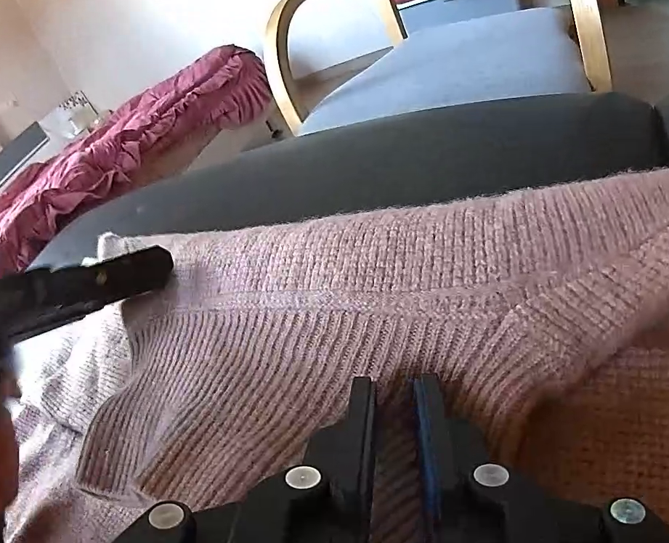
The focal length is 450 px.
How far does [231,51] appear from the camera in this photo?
1793 millimetres

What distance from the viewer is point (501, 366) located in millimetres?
112

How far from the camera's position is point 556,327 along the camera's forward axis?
11.3 cm

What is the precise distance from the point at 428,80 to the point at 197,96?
3.881ft

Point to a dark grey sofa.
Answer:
(399, 161)

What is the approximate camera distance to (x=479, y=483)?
0.070m

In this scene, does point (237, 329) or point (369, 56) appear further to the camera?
point (369, 56)

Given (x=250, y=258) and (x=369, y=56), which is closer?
(x=250, y=258)

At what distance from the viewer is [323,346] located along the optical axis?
142 millimetres

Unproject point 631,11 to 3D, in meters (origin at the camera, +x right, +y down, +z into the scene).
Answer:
(1.482, -1.371, 1.648)

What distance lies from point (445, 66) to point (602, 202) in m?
0.564

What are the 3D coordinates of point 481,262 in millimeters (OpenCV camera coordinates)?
(46, -3, 135)

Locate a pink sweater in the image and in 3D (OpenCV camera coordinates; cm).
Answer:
(653,313), at (9.0, 1.2, 10.4)

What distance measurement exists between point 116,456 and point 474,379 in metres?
0.139

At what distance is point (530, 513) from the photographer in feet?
0.200

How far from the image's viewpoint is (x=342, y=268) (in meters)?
0.159

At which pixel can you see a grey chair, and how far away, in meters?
[470, 2], 1.609 meters

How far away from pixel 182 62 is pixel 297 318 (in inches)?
120.23

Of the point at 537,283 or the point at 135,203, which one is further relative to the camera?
the point at 135,203

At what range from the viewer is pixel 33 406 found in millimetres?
249
